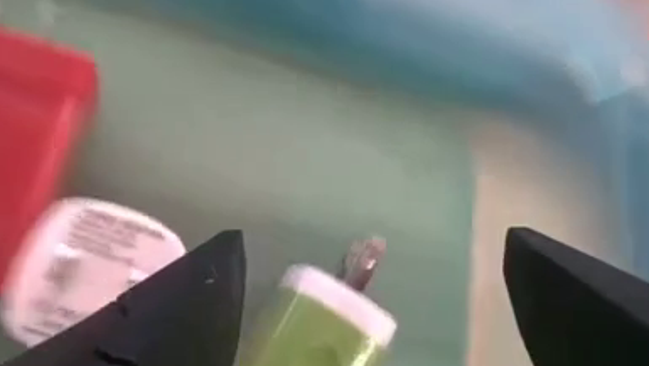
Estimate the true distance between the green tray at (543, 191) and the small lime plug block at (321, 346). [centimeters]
about 10.9 centimeters
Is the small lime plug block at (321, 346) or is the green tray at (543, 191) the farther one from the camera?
the green tray
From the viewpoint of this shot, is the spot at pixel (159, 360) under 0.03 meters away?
no
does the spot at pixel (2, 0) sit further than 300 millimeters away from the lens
no
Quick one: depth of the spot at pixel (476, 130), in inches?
about 7.5 inches
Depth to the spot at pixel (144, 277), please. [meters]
about 0.113 meters
